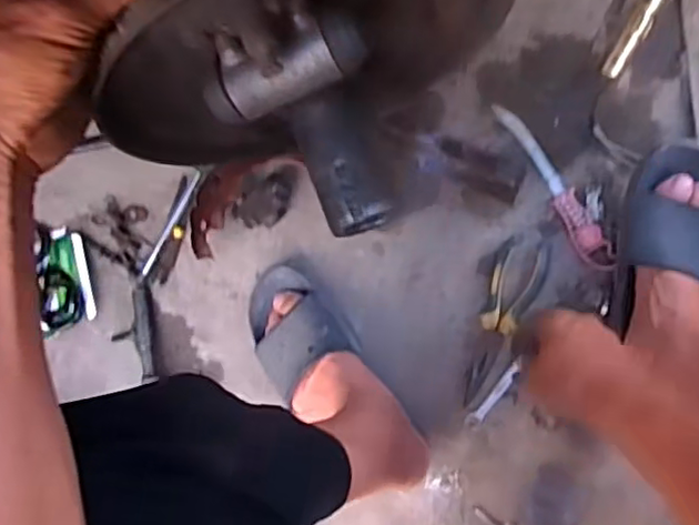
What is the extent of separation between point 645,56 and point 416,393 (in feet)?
1.444

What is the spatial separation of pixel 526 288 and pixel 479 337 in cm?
7.5

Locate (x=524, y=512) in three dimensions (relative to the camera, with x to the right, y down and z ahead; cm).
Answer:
(18.9, 26.9, 75.5)

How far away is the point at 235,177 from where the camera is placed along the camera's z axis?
79.0 centimetres

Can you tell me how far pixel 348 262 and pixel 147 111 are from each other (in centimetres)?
44.2

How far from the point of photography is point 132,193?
2.884ft

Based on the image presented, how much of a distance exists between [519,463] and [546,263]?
221 mm

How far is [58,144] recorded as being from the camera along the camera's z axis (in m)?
0.321

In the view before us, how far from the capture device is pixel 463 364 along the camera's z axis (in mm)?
780

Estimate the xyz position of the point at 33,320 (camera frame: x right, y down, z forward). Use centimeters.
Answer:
(-13.8, 2.5, 30.6)

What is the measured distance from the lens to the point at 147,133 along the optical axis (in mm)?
391

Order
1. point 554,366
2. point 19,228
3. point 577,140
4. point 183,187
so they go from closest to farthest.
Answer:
point 19,228 → point 554,366 → point 577,140 → point 183,187

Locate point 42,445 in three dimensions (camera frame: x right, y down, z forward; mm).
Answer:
(-127, 76, 291)

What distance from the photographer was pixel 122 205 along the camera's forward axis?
2.775 ft

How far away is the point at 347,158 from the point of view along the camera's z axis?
1.198ft

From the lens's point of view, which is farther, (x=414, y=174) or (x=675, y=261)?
(x=414, y=174)

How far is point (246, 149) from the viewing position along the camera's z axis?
1.509 ft

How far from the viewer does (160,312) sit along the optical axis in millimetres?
848

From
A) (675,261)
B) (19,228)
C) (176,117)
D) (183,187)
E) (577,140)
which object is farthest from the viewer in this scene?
(183,187)

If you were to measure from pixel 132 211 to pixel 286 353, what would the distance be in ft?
0.855

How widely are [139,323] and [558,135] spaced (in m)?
0.530

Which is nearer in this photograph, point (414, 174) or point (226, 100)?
point (226, 100)
